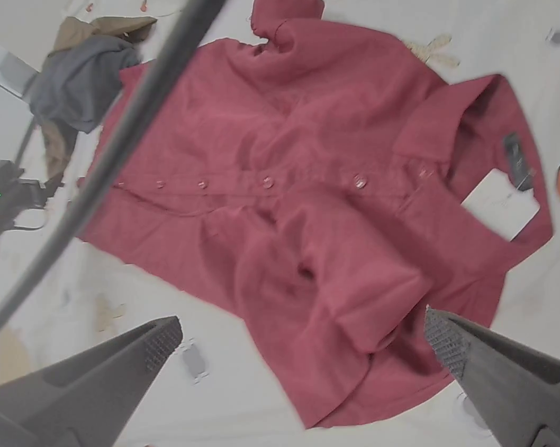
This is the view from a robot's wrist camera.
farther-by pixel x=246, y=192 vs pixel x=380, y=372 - 10.0 cm
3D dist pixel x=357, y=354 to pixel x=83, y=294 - 43.1 cm
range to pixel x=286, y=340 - 22.1 cm
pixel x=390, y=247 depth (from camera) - 18.5 cm
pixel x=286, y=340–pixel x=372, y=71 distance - 25.3 cm
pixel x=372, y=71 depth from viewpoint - 22.6 cm
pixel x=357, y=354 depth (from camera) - 19.3 cm
